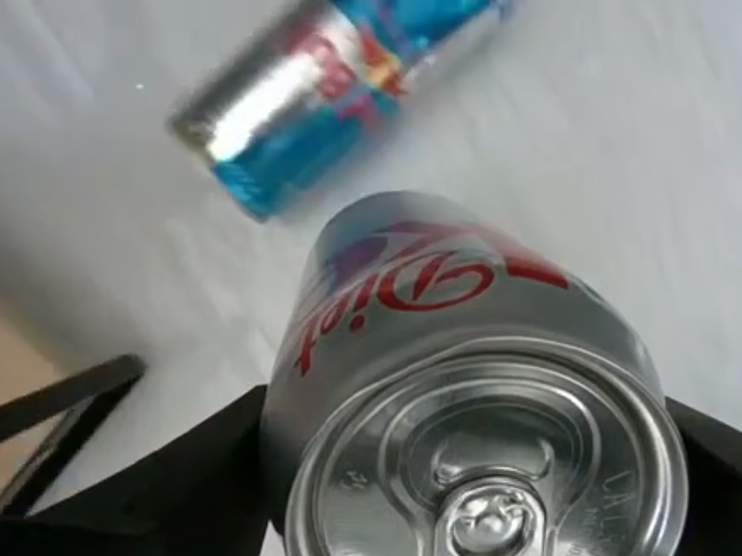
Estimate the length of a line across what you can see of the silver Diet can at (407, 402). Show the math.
True size ≈ 5.6 cm
Edge pixels: (265, 402), (662, 402)
Size in pixels = 662 - 265 = 397 px
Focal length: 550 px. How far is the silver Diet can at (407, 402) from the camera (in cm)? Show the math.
Distance = focal length · true size / size in pixels = 550 · 5.6 / 397 = 7.8 cm
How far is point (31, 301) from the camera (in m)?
0.245
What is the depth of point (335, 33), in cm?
18.1
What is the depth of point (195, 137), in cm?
18.8
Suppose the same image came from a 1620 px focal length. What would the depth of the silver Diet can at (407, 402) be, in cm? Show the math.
Distance = focal length · true size / size in pixels = 1620 · 5.6 / 397 = 22.9 cm
